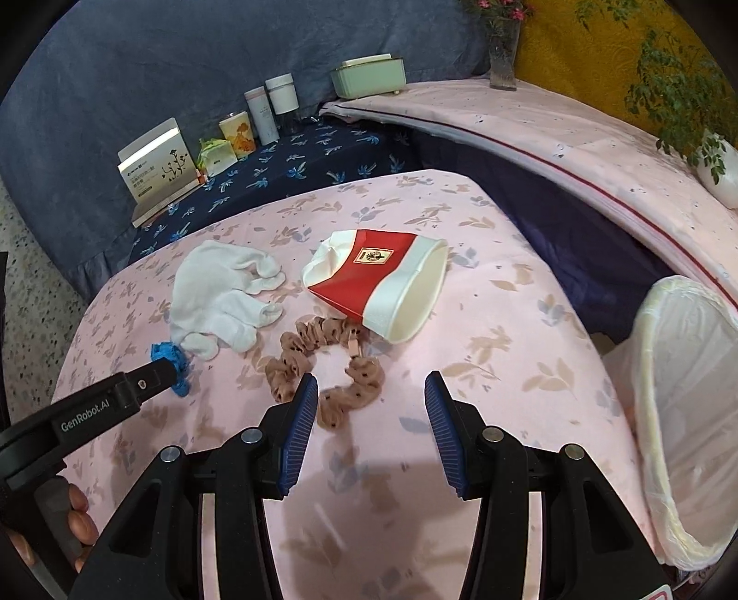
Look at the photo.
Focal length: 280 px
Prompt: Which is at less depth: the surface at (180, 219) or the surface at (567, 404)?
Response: surface at (567, 404)

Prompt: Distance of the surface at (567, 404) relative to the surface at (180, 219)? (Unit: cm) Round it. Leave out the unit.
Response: 68

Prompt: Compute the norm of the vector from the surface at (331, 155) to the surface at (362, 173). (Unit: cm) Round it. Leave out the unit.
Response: 9

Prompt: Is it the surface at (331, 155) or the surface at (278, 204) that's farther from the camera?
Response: surface at (331, 155)

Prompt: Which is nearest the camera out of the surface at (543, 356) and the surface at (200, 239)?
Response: surface at (543, 356)

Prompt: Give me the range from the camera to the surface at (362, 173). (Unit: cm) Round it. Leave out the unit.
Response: 61

